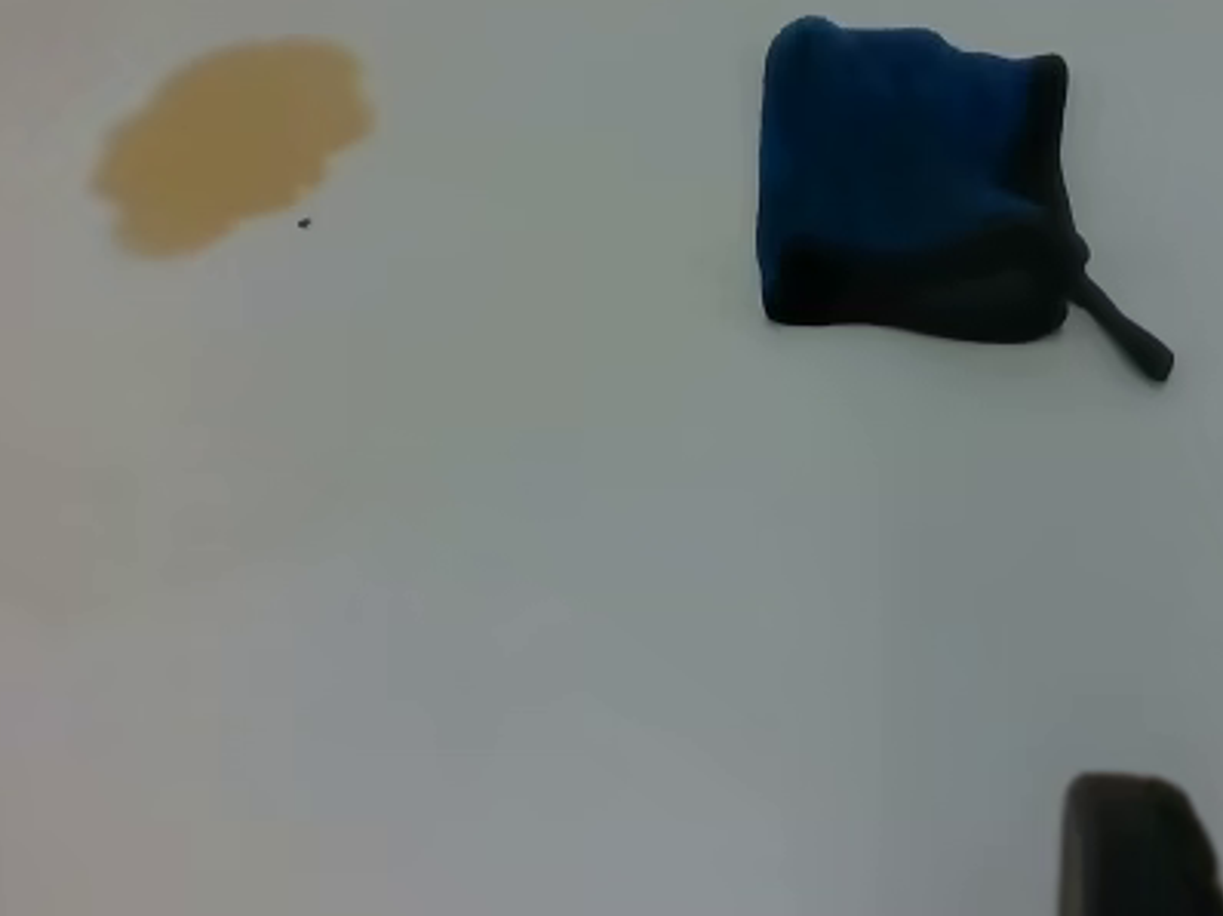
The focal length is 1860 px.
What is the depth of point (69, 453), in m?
0.554
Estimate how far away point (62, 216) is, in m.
0.601
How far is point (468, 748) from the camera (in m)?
0.500
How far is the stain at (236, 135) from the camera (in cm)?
59.8
